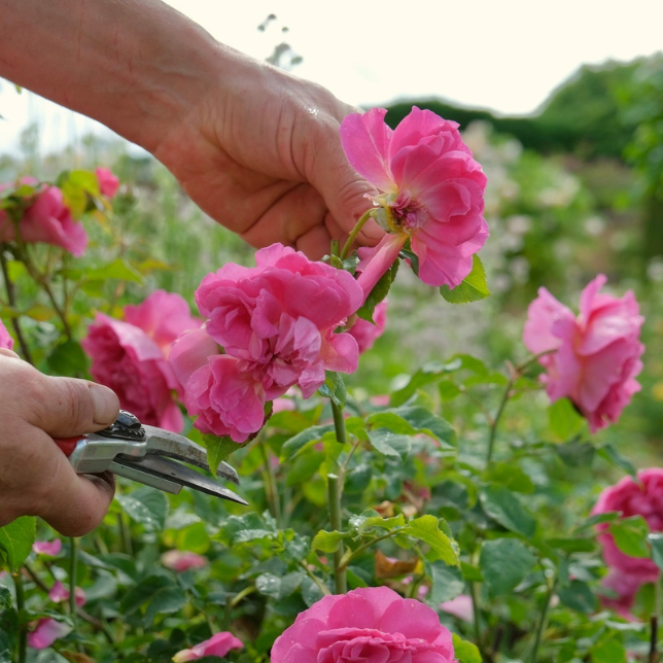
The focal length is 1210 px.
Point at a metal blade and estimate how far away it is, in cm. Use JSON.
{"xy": [179, 476], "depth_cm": 69.2}
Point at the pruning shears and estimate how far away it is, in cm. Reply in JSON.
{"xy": [146, 457], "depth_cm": 68.8}
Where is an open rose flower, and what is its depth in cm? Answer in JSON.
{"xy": [264, 339], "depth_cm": 61.3}
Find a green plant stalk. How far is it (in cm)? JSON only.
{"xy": [337, 527], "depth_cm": 73.4}
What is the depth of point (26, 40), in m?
0.866
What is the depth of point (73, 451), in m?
0.638
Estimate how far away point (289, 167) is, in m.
0.828
